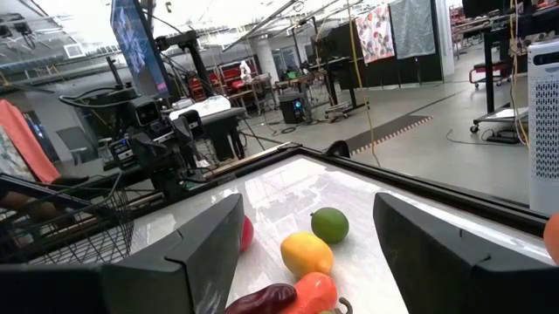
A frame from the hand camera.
| jaw tips to the dark red pepper at (268, 300) forward along the gripper's axis (inches) | 4.0 |
| forward gap from the jaw tips along the tool axis to the red apple at (251, 230) (inches) | 10.8 |
| the lemon at (307, 256) approach depth from fingertips (inches) | 6.7 |
| offset from gripper axis to the red apple at (251, 230) (inches) | left 2.4 / down 7.8 |
| the dark red pepper at (268, 300) L/R of the jaws | left |
| Wrist image vertical direction from the tool axis for the lemon at (307, 256) | down |
